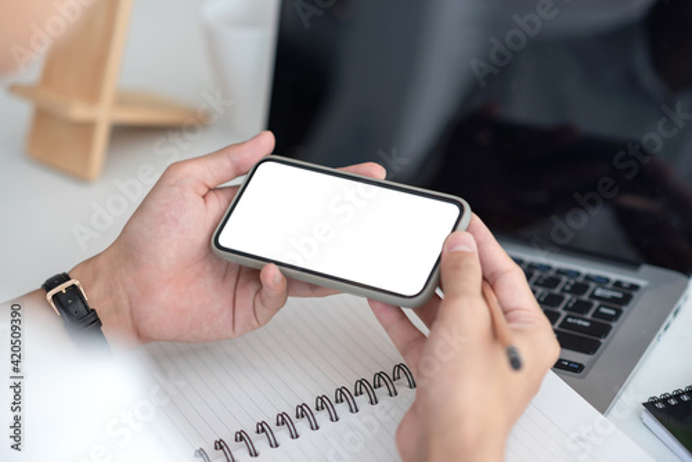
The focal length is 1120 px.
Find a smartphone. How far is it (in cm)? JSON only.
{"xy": [339, 228], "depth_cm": 69.7}
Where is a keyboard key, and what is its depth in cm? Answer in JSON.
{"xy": [586, 327], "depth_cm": 75.4}
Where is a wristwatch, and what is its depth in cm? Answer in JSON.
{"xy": [74, 309], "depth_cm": 73.2}
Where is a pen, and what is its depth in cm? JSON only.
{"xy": [498, 325], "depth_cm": 62.1}
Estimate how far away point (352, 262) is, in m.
0.682
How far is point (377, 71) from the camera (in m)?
0.856
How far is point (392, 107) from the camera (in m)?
0.859
